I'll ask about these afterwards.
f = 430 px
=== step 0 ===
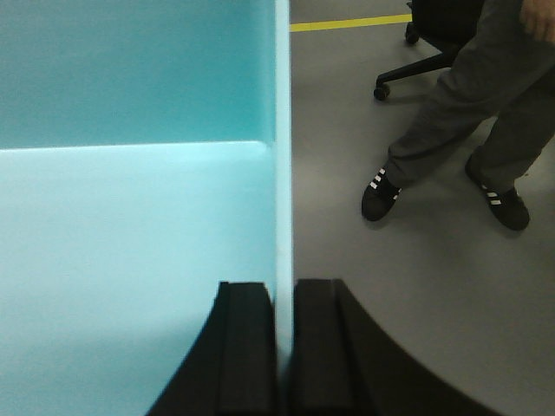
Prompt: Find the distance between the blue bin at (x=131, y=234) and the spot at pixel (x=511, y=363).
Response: 122.8 cm

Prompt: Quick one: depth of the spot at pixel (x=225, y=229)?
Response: 25.1 cm

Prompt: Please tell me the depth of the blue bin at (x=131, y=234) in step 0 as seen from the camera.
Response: 24.4 cm

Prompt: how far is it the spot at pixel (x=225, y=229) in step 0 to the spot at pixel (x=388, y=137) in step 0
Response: 140.1 cm

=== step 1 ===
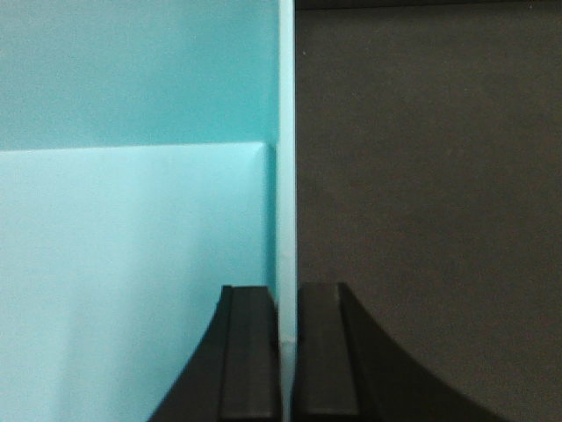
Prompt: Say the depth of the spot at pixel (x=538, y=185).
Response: 54.0 cm

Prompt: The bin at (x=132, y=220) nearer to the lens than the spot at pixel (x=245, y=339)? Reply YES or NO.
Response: NO

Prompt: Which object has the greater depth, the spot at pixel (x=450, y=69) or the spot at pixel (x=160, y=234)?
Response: the spot at pixel (x=450, y=69)

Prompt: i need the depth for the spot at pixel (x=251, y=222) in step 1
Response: 22.7 cm

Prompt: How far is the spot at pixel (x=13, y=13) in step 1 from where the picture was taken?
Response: 20.4 cm

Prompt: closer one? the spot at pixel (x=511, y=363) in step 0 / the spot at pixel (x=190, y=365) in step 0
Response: the spot at pixel (x=190, y=365) in step 0

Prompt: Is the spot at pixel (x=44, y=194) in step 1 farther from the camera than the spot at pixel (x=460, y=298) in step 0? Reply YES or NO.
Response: NO

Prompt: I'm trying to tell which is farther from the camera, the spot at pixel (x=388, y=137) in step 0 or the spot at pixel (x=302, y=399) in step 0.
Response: the spot at pixel (x=388, y=137) in step 0

